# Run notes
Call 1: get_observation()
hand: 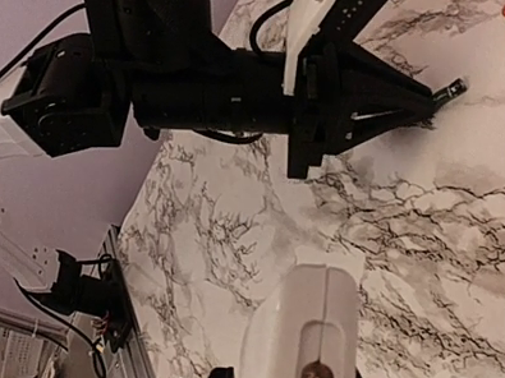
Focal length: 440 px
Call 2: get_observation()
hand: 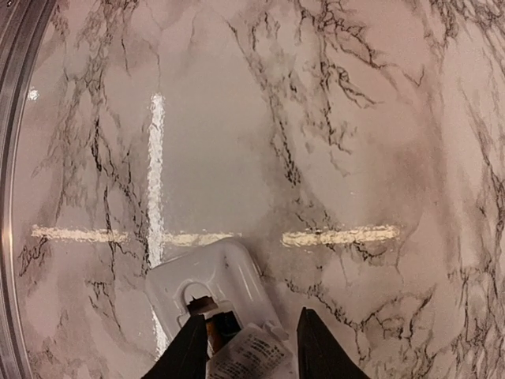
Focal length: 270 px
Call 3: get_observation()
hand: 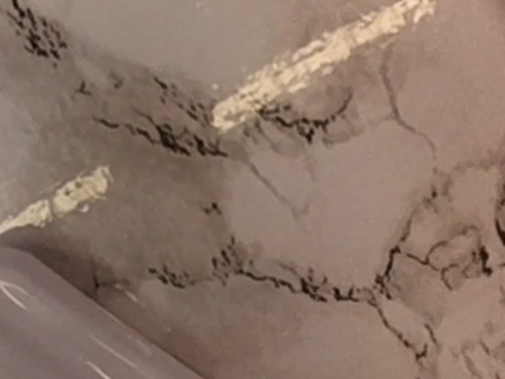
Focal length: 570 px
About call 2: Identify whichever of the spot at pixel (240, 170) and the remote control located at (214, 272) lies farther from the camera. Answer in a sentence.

The more distant is the spot at pixel (240, 170).

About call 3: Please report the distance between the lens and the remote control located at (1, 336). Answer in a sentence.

It's 8.7 cm away.

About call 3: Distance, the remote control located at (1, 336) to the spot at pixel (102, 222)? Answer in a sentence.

It's about 3.0 cm.

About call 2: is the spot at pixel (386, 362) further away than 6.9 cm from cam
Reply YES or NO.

YES

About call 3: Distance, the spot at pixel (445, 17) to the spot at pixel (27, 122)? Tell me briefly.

Approximately 8.5 cm.

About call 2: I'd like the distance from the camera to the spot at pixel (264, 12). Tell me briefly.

13.8 cm, roughly.

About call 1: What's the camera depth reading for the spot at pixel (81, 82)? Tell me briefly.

Roughly 26.4 cm from the viewpoint.

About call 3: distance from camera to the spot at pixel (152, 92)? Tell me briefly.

Maybe 10.4 cm.

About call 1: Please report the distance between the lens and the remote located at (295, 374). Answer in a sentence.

It's about 6.7 cm away.

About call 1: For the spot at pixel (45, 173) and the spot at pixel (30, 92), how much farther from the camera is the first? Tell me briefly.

Roughly 51.9 cm.

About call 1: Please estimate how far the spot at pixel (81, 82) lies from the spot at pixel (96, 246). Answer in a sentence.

The distance is about 67.8 cm.

